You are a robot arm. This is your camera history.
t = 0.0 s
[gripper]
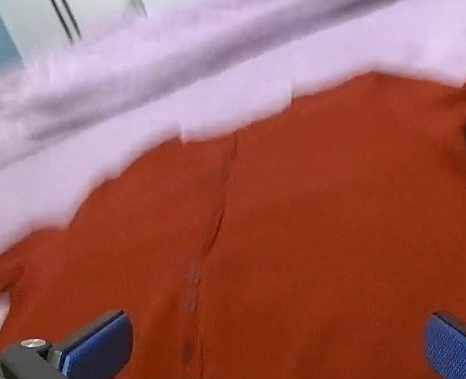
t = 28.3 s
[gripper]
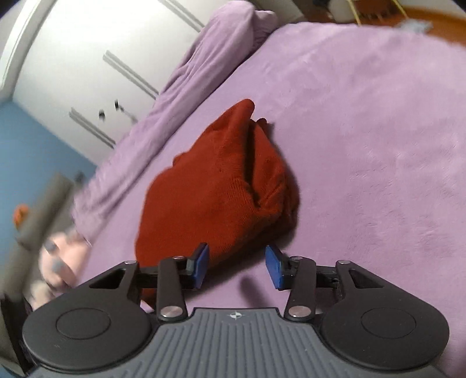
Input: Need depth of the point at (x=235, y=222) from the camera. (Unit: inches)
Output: 6.0
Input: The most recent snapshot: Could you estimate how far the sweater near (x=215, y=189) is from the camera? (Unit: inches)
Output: 7.1
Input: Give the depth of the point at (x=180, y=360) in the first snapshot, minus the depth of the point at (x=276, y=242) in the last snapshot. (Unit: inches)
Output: 5.7
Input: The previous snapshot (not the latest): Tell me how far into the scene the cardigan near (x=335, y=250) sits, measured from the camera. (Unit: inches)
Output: 13.1
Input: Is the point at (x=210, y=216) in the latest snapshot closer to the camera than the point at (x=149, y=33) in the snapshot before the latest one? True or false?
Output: true
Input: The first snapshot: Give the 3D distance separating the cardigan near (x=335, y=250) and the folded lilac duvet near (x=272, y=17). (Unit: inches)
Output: 27.3
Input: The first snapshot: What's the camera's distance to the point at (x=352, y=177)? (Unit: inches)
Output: 15.9
